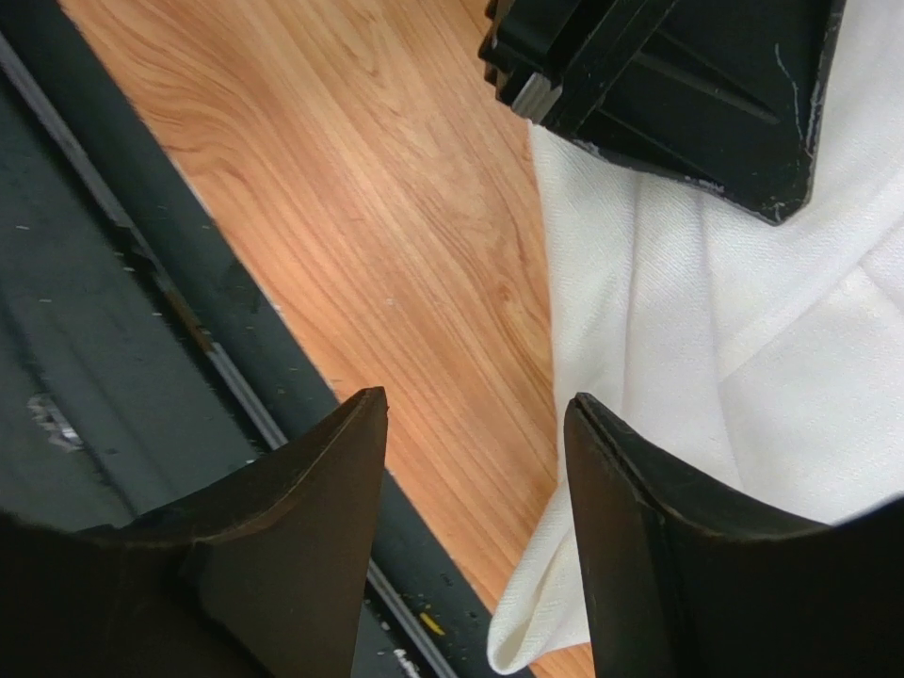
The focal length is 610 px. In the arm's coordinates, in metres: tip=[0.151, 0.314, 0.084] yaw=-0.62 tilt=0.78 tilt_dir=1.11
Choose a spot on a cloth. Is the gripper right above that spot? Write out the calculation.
Cloth: pixel (871, 326)
Going straight down, the gripper lands at: (504, 363)
Offset right in the picture ~ 0.119 m
Offset up in the picture ~ 0.015 m
Picture right, in the arm's axes = (cos(yaw), sin(yaw)) = (cos(-0.62), sin(-0.62)) = (0.814, -0.581)
Picture up, in the arm's axes = (-sin(yaw), cos(yaw)) = (0.581, 0.814)
Move = offset right * picture right + offset up * picture up = 0.119 * (0.814, -0.581) + 0.015 * (0.581, 0.814) = (0.106, -0.057) m
Goal = tip + move = (0.151, 0.314) + (0.106, -0.057) = (0.257, 0.257) m
Length of the move = sqrt(0.106**2 + (-0.057)**2) = 0.120 m
Lined up (within 0.02 m)? 0.120 >= 0.02, so no
